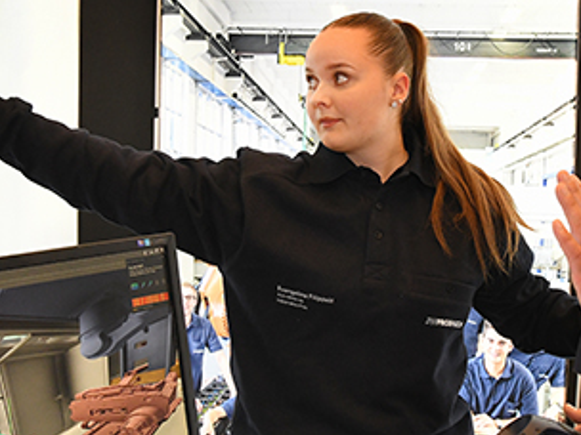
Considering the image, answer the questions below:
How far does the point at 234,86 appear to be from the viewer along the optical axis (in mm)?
3053

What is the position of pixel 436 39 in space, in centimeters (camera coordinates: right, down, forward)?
(47, -57, 266)

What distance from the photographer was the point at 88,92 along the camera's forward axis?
9.73 feet

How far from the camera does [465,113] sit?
272cm

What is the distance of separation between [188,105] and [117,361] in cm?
198

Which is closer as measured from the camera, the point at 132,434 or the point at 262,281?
the point at 132,434

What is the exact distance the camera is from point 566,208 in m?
1.00

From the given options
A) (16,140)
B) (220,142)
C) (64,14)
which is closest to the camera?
(16,140)

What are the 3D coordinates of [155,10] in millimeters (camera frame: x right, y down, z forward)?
(-458, -713, 2929)

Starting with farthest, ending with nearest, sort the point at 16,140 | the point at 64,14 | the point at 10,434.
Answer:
the point at 64,14 > the point at 16,140 > the point at 10,434

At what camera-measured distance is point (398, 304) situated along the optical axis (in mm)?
1496

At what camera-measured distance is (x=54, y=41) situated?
8.73ft

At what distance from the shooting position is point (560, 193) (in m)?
1.00

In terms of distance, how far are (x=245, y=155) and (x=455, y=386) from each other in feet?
1.97

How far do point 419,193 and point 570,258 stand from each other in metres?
0.64

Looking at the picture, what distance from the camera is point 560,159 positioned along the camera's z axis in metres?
3.02

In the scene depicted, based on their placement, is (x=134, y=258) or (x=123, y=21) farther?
(x=123, y=21)

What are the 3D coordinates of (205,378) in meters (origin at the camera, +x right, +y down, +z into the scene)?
(-0.33, 0.64, 3.39)

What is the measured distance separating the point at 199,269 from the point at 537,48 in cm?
156

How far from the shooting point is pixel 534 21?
276 centimetres

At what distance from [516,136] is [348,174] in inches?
63.9

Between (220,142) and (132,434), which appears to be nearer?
(132,434)

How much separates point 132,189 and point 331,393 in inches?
19.8
